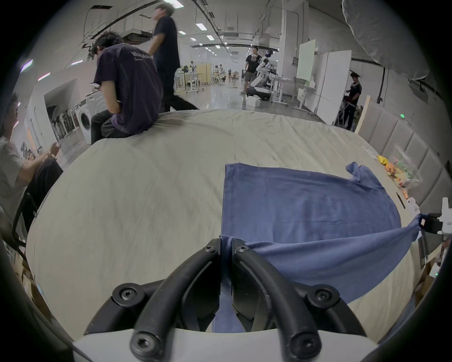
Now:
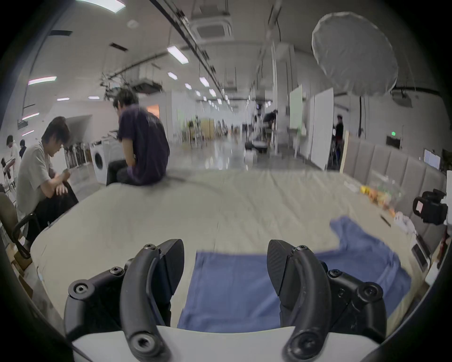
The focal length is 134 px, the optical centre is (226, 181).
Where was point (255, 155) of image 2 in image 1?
[258, 101]
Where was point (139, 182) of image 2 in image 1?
[126, 132]
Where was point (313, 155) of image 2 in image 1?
[320, 109]
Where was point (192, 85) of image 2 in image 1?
[187, 31]
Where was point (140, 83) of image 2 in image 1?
[127, 34]
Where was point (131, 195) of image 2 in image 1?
[117, 148]
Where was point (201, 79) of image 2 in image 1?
[198, 24]
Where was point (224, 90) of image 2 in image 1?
[223, 36]
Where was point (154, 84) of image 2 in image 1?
[143, 33]
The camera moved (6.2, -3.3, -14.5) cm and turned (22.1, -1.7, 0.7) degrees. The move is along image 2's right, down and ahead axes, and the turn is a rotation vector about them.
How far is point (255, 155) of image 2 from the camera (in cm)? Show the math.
Match in image 1: (258, 101)
Lens distortion: too large to triangulate
Estimated depth ~ 317.4 cm
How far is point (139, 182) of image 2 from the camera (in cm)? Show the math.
Match in image 1: (126, 132)
Lens distortion: too large to triangulate
Estimated depth ~ 75.5 cm
